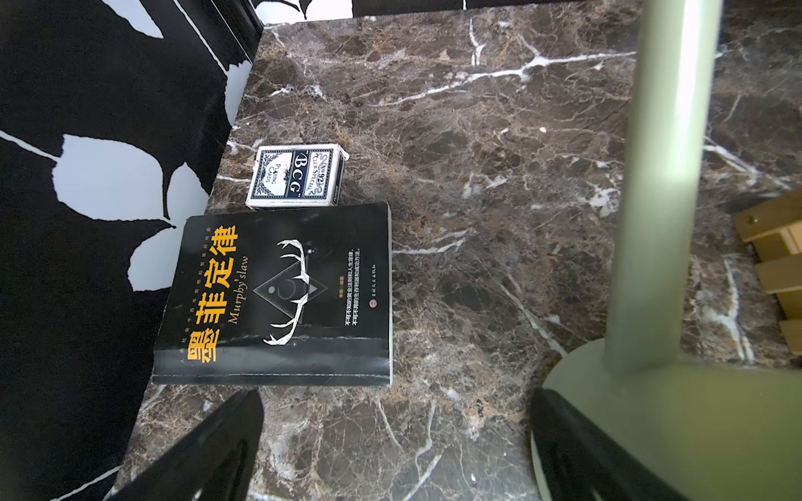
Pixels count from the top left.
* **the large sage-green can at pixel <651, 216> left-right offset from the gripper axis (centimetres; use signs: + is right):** 11.7
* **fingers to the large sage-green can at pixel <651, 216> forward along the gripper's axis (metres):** 0.057
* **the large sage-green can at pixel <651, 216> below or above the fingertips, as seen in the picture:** above
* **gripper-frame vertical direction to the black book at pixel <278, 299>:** down
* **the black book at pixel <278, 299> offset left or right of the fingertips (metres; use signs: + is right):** -0.103
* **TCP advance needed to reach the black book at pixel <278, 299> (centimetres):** 13.9
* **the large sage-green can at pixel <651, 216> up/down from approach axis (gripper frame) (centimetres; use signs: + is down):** -4.0
